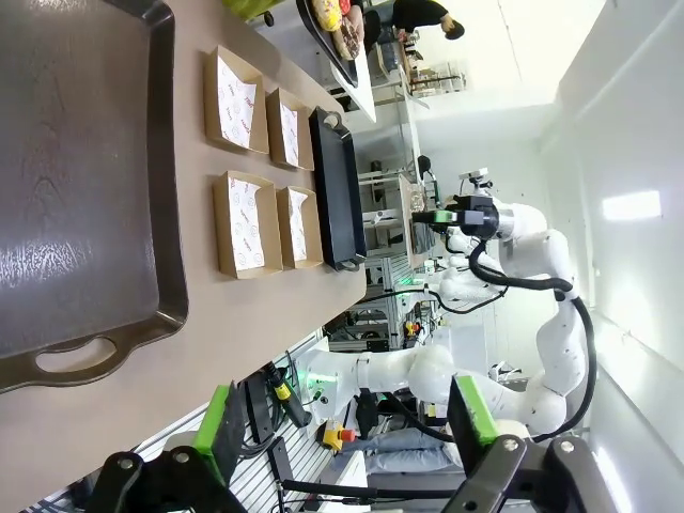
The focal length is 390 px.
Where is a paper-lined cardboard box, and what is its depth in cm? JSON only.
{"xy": [233, 264], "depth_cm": 49.9}
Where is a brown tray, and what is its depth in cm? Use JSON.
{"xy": [91, 262], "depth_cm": 29.8}
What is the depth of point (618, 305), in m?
2.480
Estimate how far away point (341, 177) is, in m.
1.014
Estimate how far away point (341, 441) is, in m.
1.098
